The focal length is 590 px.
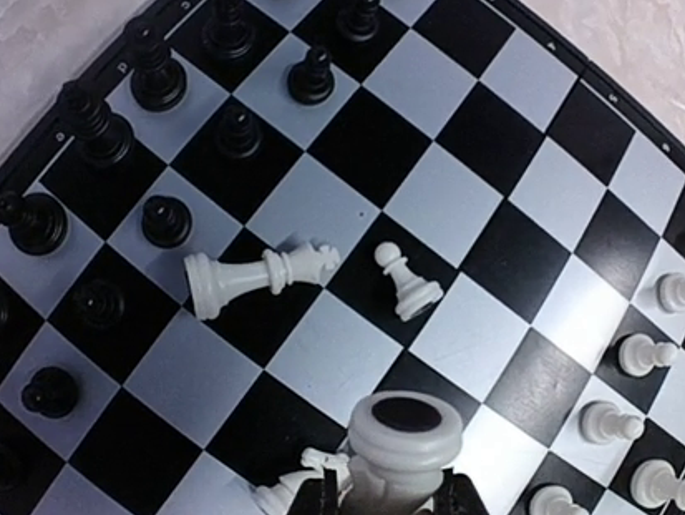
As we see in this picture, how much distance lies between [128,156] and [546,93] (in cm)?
15.2

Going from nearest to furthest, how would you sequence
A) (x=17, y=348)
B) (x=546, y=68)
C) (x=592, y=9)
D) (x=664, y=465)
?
(x=17, y=348)
(x=664, y=465)
(x=546, y=68)
(x=592, y=9)

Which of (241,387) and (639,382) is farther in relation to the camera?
(639,382)

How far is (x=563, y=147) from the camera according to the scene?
20.6 centimetres

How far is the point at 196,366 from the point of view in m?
0.174

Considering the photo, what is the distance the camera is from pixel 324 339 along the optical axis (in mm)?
181

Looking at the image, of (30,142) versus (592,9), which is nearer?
(30,142)

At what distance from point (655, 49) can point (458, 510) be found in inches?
9.92

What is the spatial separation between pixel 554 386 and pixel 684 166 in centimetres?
11.1

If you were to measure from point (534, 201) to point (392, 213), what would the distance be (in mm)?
53

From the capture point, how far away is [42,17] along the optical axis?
0.644 ft

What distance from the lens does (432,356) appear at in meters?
0.186

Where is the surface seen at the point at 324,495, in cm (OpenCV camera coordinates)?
(-0.3, 3.8, 8.9)

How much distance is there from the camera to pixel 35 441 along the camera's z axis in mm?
162

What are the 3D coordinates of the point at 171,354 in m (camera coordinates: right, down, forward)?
(-0.052, 0.030, 0.173)

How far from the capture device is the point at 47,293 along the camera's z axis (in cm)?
16.9

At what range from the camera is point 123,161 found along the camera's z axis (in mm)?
175

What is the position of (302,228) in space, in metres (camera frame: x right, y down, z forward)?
(-0.013, -0.009, 0.185)

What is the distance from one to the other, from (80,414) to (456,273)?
0.129 m

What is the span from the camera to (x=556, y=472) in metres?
0.188

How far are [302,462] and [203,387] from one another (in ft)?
0.124

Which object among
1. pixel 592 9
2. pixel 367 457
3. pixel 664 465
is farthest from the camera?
pixel 592 9

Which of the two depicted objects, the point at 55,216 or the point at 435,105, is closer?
the point at 55,216
